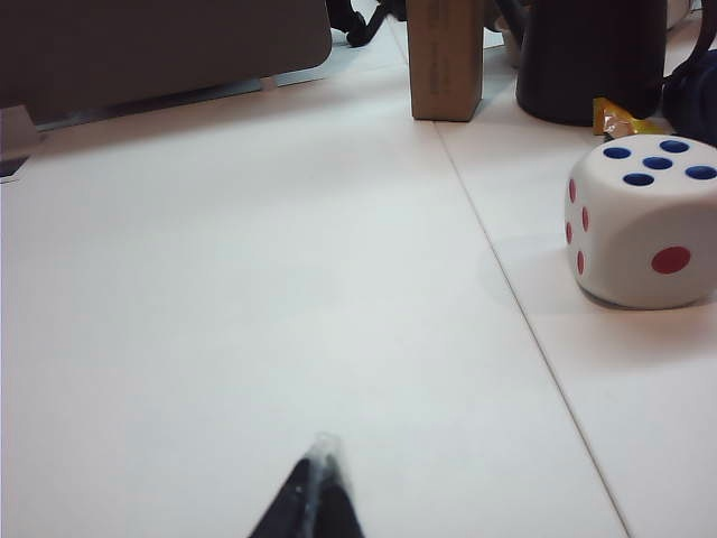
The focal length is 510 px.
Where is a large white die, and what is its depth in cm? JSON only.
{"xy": [641, 196], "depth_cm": 28.4}
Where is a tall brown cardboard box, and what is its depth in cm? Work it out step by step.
Position in the image: (444, 27)
Endpoints: (409, 60), (482, 60)
Size in pixels = 482 - 409 = 73 px
True size ~ 7.9 cm
Distance from the camera = focal length * true size / size in pixels = 510 * 7.9 / 73 = 55.2 cm
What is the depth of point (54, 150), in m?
0.699
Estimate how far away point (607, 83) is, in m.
0.505
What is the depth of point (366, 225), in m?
0.450
